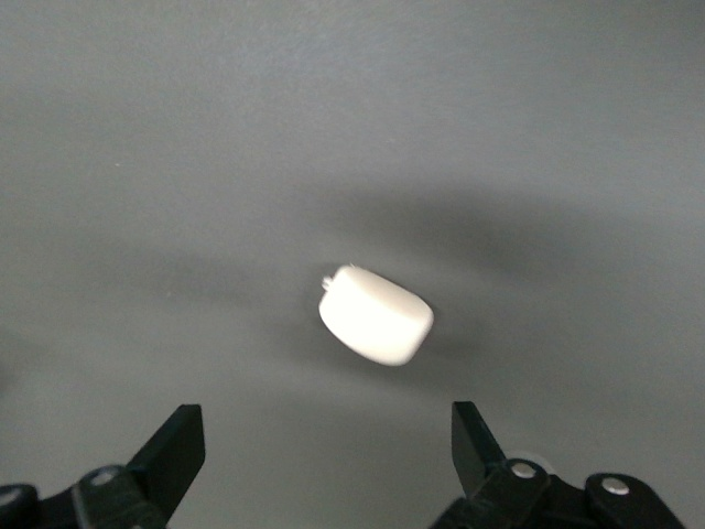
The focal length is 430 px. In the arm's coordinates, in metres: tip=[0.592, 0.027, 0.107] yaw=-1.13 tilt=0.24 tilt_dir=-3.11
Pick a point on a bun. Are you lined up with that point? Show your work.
Bun: pixel (378, 317)
Going straight down, the gripper lands at: (353, 329)
Error right in the picture ≈ 0.014 m
Error up in the picture ≈ 0.007 m
Picture right, in the arm's axes = (cos(yaw), sin(yaw)) = (cos(-1.13), sin(-1.13)) = (0.427, -0.904)
Picture up, in the arm's axes = (-sin(yaw), cos(yaw)) = (0.904, 0.427)
Move = error right · picture right + error up · picture up = 0.014 · (0.427, -0.904) + 0.007 · (0.904, 0.427) = (0.012, -0.010) m
Goal = tip + move = (0.592, 0.027) + (0.012, -0.010) = (0.604, 0.017) m
Distance to move = √(0.012² + (-0.010)²) = 0.016 m
Lined up (within 0.02 m)? 0.016 < 0.02, so yes
